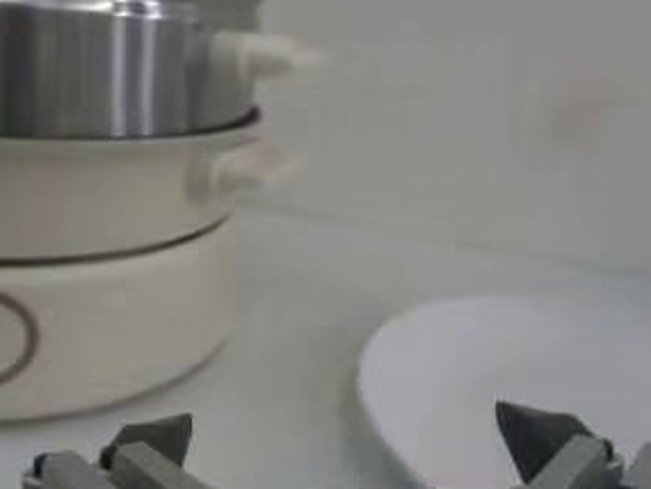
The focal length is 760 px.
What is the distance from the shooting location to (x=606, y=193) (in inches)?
29.00

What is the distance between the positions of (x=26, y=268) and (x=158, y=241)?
0.07m

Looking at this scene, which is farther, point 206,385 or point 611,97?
point 611,97

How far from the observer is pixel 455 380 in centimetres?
46.7

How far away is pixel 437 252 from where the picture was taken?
72.8cm

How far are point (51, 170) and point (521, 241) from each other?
0.53 m

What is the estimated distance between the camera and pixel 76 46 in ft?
1.07

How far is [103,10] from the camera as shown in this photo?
32.8 cm

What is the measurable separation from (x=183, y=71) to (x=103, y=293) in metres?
0.12

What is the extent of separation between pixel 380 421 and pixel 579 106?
461 millimetres

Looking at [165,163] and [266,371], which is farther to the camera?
[266,371]

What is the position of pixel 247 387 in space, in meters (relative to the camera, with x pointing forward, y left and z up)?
(0.454, 0.047, -0.086)

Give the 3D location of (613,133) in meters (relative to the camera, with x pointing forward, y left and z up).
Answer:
(0.722, -0.274, 0.106)

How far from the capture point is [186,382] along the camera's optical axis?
44.8 centimetres

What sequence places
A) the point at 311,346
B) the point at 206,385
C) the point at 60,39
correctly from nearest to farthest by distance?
the point at 60,39, the point at 206,385, the point at 311,346

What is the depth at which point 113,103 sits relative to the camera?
34.1cm

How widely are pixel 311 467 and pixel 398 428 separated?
49 mm

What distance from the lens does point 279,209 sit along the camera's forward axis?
79.9 centimetres

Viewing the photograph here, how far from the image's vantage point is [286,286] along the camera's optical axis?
0.60 metres

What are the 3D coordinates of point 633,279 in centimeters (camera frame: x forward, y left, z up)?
(72.6, -29.6, -3.4)

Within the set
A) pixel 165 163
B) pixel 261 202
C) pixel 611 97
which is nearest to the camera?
pixel 165 163

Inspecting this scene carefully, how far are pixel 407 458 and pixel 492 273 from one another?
14.70 inches

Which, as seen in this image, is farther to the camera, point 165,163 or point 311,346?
point 311,346
